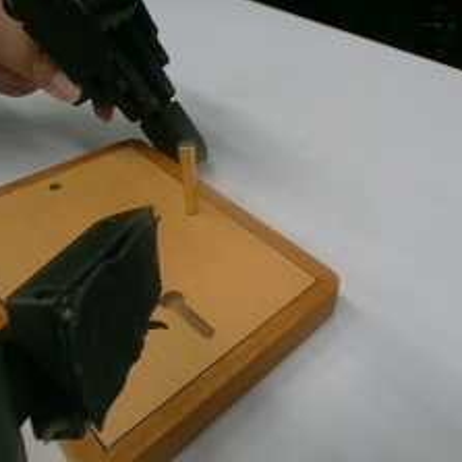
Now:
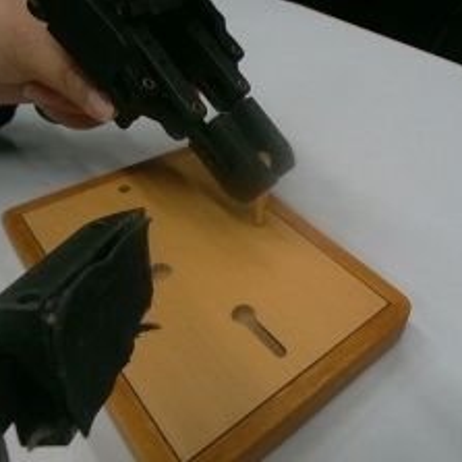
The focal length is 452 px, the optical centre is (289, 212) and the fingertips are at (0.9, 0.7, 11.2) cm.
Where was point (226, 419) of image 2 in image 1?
[152, 402]
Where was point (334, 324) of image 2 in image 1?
[263, 303]
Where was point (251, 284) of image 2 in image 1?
[181, 271]
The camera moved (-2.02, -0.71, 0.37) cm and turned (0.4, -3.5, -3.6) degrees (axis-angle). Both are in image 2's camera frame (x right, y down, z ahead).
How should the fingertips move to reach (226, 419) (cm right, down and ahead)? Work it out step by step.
Same point in image 1: (152, 402)
Lens distortion: small
With the camera's turn undone = (152, 402) rotated by (-0.4, 3.5, 3.6) degrees = (170, 394)
Parallax in x = 170 - 226 = -56 px
Pixels from centre = 170 - 289 = -119 px
Depth = (focal length * move right - pixels from centre * move ahead) / parallax = (452 * (-2.02) - (-119) * 0.37) / (-56) = (-913.04 - (-44.03)) / (-56) = -869.01 / (-56) = 15.5 cm
Right of the camera = (x - centre x) * depth / focal length = (226 - 289) * 15.5 / 452 = -2.2 cm
Down from the camera = (y - centre y) * depth / focal length = (419 - 212) * 15.5 / 452 = 7.1 cm
From the fingertips = (right, down, depth) - fingertips = (-2.2, 7.1, 15.5) - (0.9, 0.7, 11.2) = (-3.1, 6.4, 4.3) cm
Would closing now pinch that exact spot? no
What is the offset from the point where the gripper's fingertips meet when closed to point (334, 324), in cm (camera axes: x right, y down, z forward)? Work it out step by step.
Same point in image 1: (263, 303)
Lens distortion: small
With the camera's turn undone = (263, 303) rotated by (-0.4, 3.5, 3.6) degrees = (285, 305)
Parallax in x = 285 - 334 = -49 px
Pixels from centre = 285 - 289 = -4 px
Depth = (focal length * move right - pixels from centre * move ahead) / parallax = (452 * (-2.02) - (-4) * 0.37) / (-49) = (-913.04 - (-1.48)) / (-49) = -911.56 / (-49) = 18.6 cm
Right of the camera = (x - centre x) * depth / focal length = (334 - 289) * 18.6 / 452 = 1.9 cm
Down from the camera = (y - centre y) * depth / focal length = (324 - 212) * 18.6 / 452 = 4.6 cm
From the fingertips = (right, down, depth) - fingertips = (1.9, 4.6, 18.6) - (0.9, 0.7, 11.2) = (1.0, 3.9, 7.4) cm
Would closing now pinch that exact spot? no
